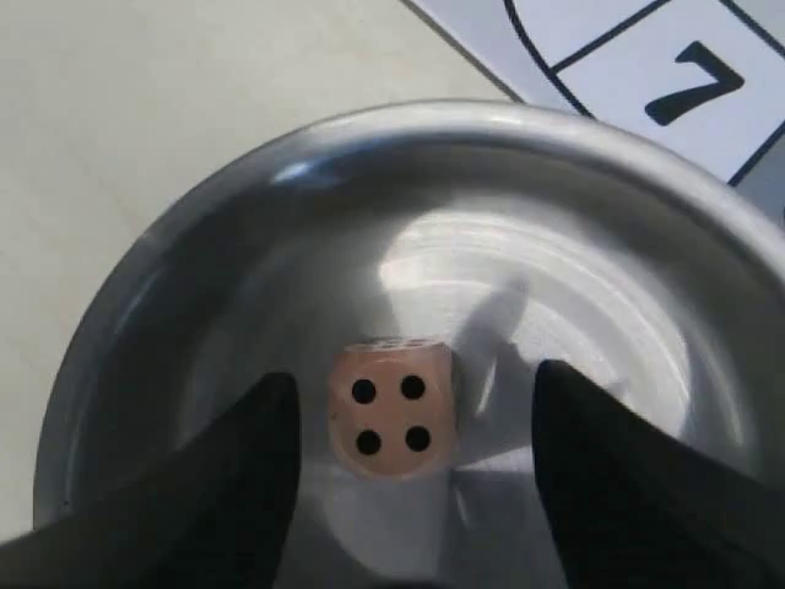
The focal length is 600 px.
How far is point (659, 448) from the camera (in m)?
0.082
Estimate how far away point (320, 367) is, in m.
0.168
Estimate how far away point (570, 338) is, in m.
0.160
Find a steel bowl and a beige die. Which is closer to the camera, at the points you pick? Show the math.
Steel bowl: at (524, 236), depth ≈ 16.1 cm
Beige die: at (390, 404), depth ≈ 13.9 cm
Compare the depths: 13.9 < 16.1
Closer to the camera: beige die
